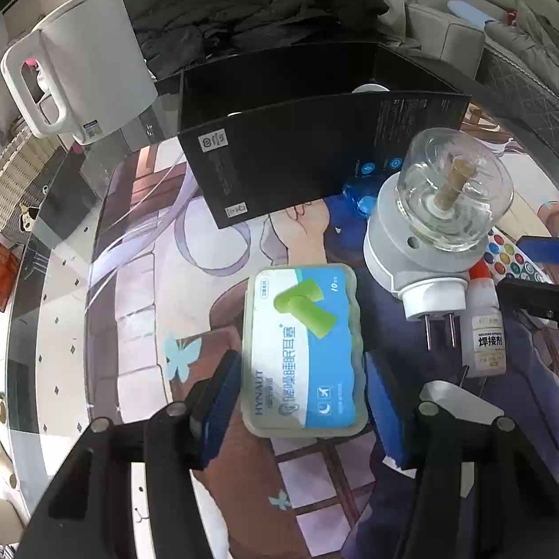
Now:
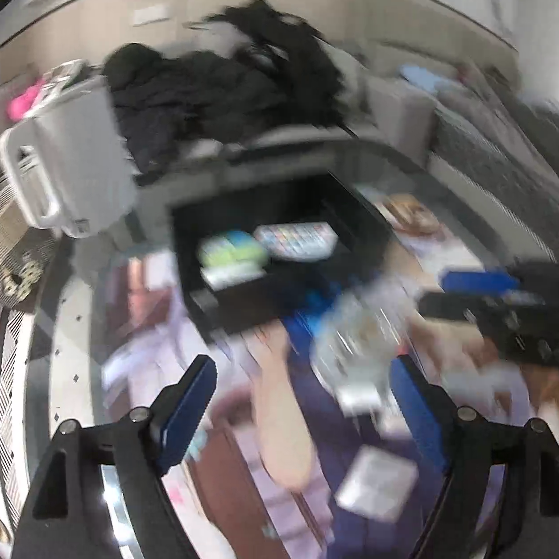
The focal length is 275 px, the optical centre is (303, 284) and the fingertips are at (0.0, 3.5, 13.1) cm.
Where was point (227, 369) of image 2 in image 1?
[243, 253]
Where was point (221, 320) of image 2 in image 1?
[241, 193]
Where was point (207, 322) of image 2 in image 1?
[221, 192]
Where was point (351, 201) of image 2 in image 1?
[408, 70]
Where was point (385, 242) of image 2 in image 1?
[460, 106]
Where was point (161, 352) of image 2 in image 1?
[156, 234]
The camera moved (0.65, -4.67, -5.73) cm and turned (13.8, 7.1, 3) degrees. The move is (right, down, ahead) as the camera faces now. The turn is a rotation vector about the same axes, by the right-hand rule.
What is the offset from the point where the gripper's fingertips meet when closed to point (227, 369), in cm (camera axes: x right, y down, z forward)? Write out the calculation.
Same point in image 1: (243, 253)
Lens distortion: too large to triangulate
Depth ~ 20.5 cm
Right of the camera ~ -6.0 cm
Down from the camera ~ 6.7 cm
From the fingertips = (right, down, depth) - fingertips = (-6.0, 6.7, 20.5) - (0.0, 3.5, 13.1) = (-6.0, 3.2, 7.4) cm
If I closed now, would that point be between the fingertips? no
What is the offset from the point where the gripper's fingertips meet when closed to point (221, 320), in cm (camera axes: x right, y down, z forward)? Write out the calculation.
Same point in image 1: (241, 193)
Lens distortion: too large to triangulate
Depth ~ 19.4 cm
Right of the camera ~ -6.0 cm
Down from the camera ~ 2.6 cm
From the fingertips = (right, down, depth) - fingertips = (-6.0, 2.6, 19.4) - (0.0, 3.5, 13.1) = (-6.0, -0.9, 6.3) cm
If I closed now, would that point be between the fingertips? no
